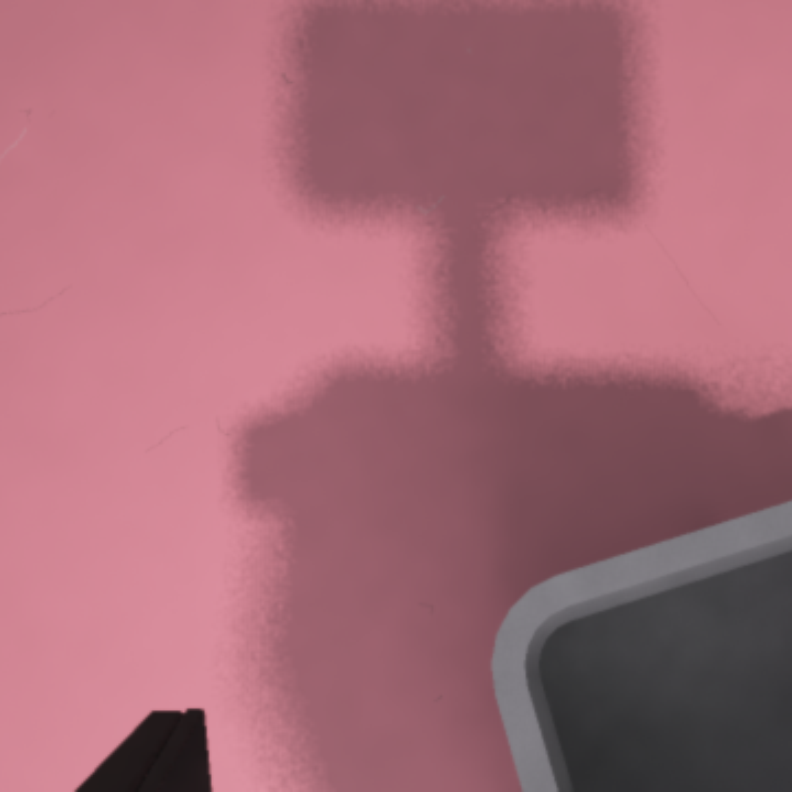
* **tool tip to the bin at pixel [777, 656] (meters):** 0.18
* **the spot at pixel [408, 687] left-right relation to gripper:** left
* **the spot at pixel [531, 256] lateral side relative to the gripper:** left
* **the spot at pixel [531, 256] forward distance from tips along the gripper's axis (meters):** 0.22
